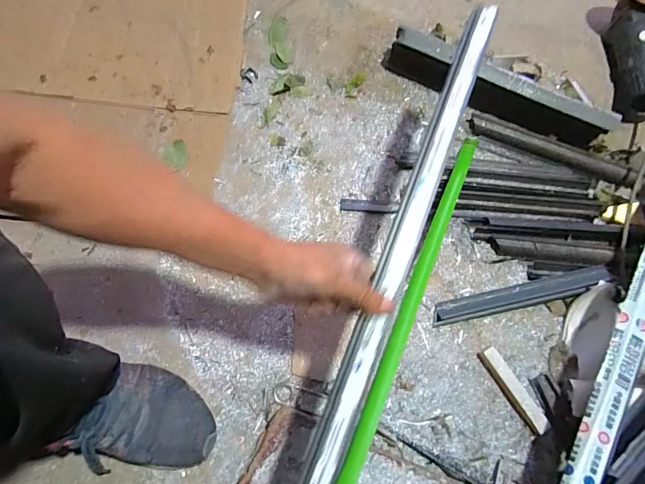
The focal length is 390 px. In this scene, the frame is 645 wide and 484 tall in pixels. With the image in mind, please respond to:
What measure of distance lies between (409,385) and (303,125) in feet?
1.526

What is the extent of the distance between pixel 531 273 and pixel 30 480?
0.761m

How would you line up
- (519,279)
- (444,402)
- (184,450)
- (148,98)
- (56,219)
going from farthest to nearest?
(148,98)
(519,279)
(444,402)
(184,450)
(56,219)

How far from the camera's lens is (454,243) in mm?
634

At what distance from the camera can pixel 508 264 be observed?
627 millimetres

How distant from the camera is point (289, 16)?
0.721m

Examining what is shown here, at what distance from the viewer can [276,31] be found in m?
0.724

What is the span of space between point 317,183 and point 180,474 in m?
0.465

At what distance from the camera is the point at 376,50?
71.3cm

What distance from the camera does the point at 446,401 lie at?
1.825 feet

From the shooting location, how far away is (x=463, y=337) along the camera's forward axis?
59.1cm

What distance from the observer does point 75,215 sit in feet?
0.982

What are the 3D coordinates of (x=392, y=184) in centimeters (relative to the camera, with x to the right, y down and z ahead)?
(11.8, -9.9, 65.8)

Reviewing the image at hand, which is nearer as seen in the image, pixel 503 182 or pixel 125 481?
pixel 125 481

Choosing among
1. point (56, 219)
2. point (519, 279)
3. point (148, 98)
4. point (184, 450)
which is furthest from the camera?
point (148, 98)

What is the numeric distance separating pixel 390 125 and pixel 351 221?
200mm

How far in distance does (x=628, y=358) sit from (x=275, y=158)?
0.575m

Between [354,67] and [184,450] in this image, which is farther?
[354,67]

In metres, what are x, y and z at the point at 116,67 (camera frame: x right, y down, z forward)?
(-0.393, -0.335, 0.724)

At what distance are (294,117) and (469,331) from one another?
1.526ft

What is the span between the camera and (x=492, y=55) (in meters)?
0.669

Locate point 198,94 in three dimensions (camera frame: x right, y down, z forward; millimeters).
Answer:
(-224, -268, 689)

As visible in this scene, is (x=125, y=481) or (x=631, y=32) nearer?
(x=125, y=481)
